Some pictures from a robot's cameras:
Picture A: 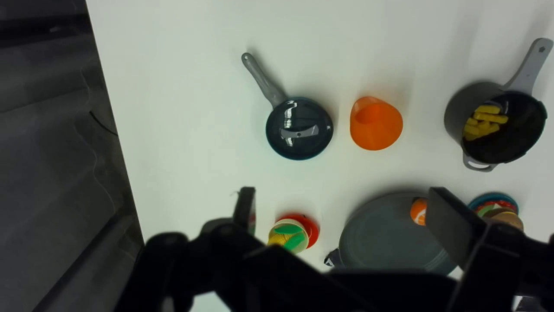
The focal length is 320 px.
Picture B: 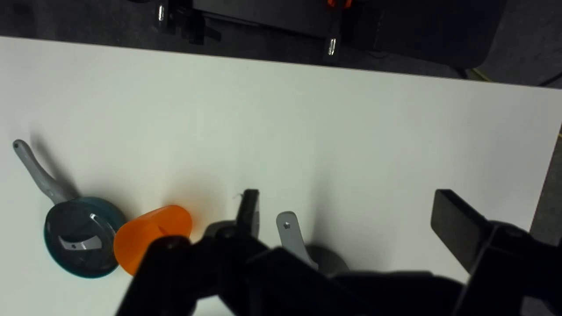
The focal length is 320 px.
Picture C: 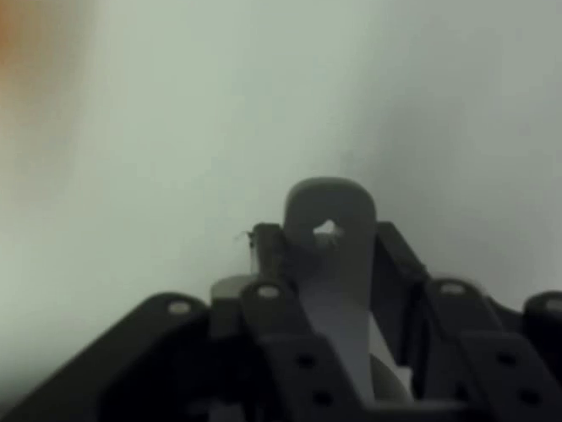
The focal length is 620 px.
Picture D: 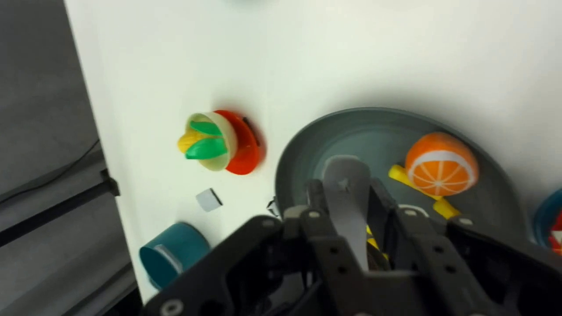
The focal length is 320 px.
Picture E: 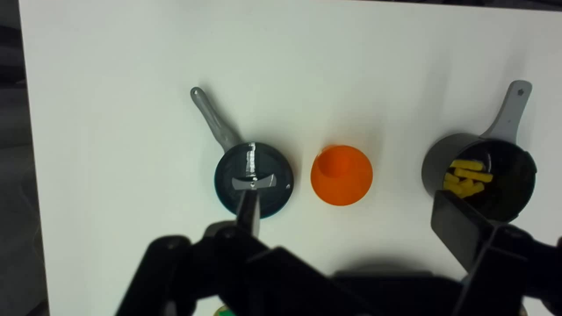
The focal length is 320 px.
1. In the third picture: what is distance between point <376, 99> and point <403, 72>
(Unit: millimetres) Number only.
15
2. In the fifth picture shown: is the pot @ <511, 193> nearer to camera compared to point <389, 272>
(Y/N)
Y.
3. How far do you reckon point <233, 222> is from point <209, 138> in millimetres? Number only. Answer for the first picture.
498
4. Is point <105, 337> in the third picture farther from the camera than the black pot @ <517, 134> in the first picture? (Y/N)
N.
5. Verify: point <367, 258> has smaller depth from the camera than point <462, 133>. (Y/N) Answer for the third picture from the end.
Y.
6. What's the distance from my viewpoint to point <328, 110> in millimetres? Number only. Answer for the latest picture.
472
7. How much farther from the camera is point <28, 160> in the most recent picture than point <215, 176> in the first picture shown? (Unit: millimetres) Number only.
489
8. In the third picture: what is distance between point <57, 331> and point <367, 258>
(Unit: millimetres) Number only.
179
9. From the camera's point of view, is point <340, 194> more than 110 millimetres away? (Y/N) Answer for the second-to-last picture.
Y.
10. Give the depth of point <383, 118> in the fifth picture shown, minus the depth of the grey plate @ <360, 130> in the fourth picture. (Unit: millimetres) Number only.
136
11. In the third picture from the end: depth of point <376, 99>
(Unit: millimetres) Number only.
254
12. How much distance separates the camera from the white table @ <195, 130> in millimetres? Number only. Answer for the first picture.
596
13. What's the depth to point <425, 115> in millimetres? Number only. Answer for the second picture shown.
385
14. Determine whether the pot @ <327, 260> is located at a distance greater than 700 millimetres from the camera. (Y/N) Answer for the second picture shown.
N.
